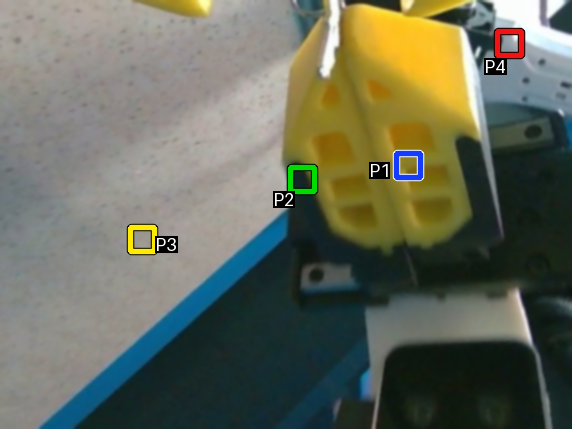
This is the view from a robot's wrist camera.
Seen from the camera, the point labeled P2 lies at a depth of 13.4 cm.
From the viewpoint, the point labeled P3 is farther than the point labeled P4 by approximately 13.9 cm.
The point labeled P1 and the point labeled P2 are 2.8 cm apart.
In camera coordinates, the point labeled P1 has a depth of 12.2 cm.
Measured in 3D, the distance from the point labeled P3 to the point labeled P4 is 37.4 cm.
